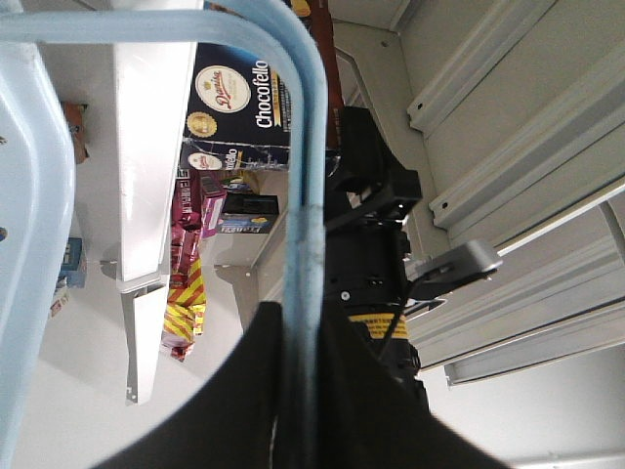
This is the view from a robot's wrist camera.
- in the picture how much farther away the spot at pixel x=243, y=219 is than the spot at pixel x=602, y=153
(Unit: cm)
- Approx. 49.3 cm
- checking depth order, the spot at pixel x=236, y=362 or the spot at pixel x=261, y=183 nearer the camera?
- The spot at pixel x=236, y=362
- Tell me the distance from the camera to the spot at pixel x=231, y=293. (Unit: cm)
- Approx. 134.4 cm
